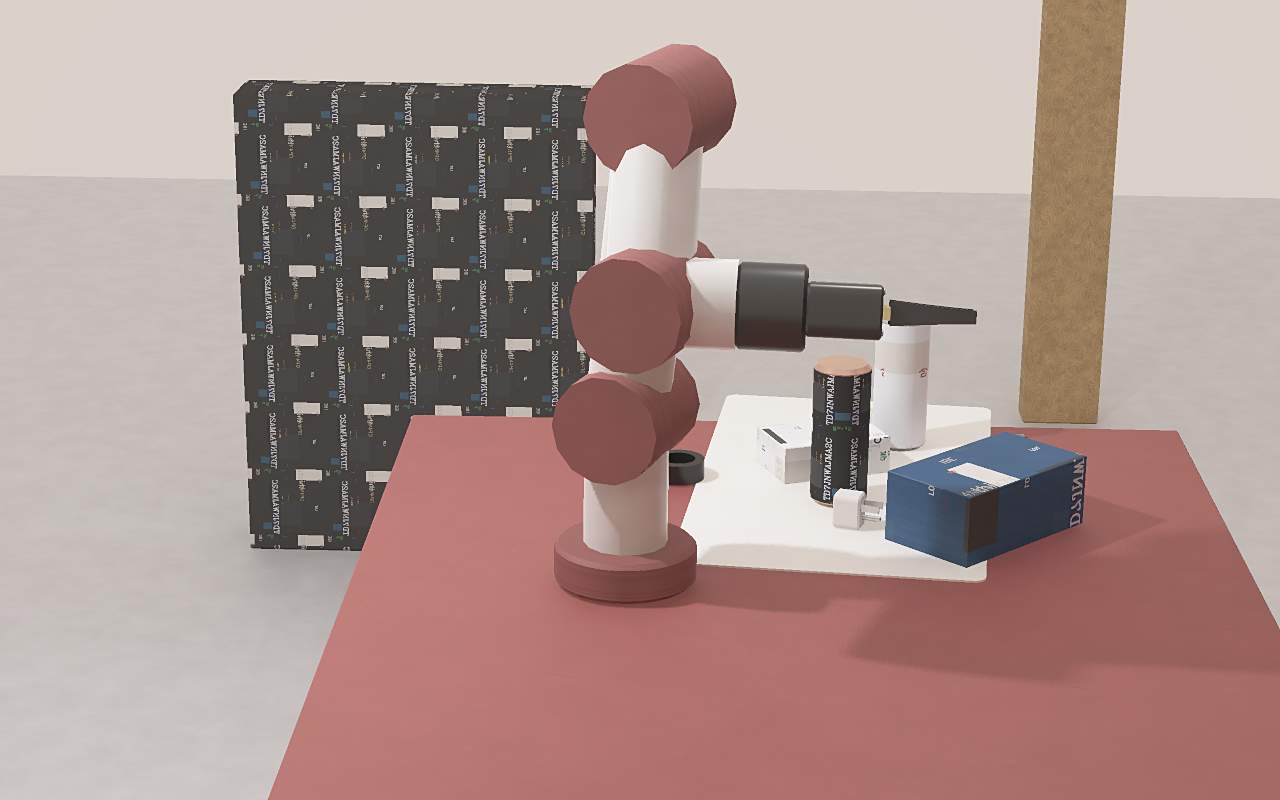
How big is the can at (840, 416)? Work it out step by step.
Real span ≈ 12.3 cm
Edge pixels: (838, 489), (843, 355)
Span in the image = √((843 − 838)² + (489 − 355)²) = 134 px
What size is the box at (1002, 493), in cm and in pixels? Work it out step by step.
Real span ≈ 19.5 cm
Edge pixels: (885, 533), (1085, 465)
Span in the image = √((1085 − 885)² + (533 − 465)²) = 211 px
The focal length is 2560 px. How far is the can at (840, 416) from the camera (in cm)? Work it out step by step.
Depth = focal length × real span / span in the image = 2560 × 12.3 / 134 = 235.0 cm
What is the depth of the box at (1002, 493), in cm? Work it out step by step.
Depth = focal length × real span / span in the image = 2560 × 19.5 / 211 = 236.6 cm
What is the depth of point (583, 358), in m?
4.220
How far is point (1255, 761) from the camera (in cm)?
187.4
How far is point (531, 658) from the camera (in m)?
2.038
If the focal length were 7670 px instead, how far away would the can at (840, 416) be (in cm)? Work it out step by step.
Depth = focal length × real span / span in the image = 7670 × 12.3 / 134 = 704.0 cm
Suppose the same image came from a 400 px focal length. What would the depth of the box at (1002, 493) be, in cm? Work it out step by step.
Depth = focal length × real span / span in the image = 400 × 19.5 / 211 = 37.0 cm
